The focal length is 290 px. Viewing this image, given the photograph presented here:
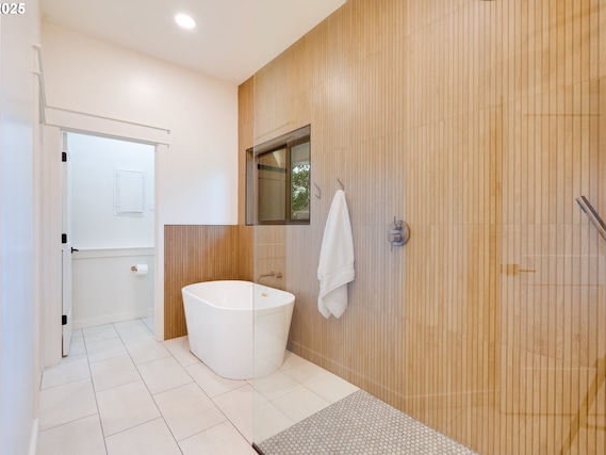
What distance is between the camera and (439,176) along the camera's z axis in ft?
5.08

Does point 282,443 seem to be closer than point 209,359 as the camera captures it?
Yes

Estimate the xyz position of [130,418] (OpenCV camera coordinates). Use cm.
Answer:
(-103, 114, 181)

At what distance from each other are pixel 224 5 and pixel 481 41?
6.24 feet

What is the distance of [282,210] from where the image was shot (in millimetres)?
2465

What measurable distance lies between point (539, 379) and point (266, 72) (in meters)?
2.84

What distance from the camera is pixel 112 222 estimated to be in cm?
360

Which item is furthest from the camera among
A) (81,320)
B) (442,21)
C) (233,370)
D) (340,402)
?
(81,320)

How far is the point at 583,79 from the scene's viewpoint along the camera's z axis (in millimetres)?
1074

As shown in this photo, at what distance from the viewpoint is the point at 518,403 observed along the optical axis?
50.1 inches

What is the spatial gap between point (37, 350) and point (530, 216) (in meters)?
2.68

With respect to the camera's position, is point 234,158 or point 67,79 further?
point 234,158

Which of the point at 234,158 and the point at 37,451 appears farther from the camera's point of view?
the point at 234,158

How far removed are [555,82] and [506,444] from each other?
161 centimetres

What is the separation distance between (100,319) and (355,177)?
332 centimetres

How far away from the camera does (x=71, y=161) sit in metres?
3.35

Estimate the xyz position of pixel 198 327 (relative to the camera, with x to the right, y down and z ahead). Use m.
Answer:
(-0.88, 0.85, 2.53)

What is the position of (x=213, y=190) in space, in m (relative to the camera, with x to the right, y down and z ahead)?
(-1.00, -0.42, 3.37)

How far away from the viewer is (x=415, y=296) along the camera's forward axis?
1679 mm

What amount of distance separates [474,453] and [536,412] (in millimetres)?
412

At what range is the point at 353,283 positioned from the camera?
2.07 m

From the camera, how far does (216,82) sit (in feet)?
11.1

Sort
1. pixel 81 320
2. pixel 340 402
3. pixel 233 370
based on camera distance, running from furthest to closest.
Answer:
1. pixel 81 320
2. pixel 233 370
3. pixel 340 402
